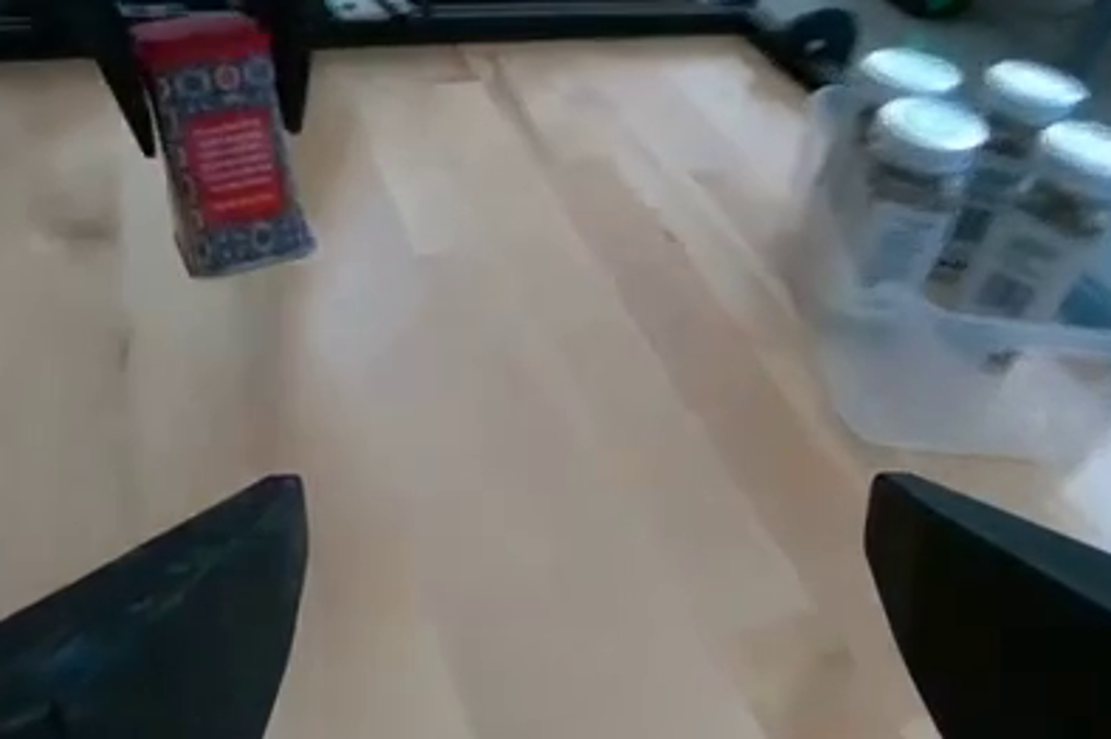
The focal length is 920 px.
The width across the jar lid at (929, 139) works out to 44mm.
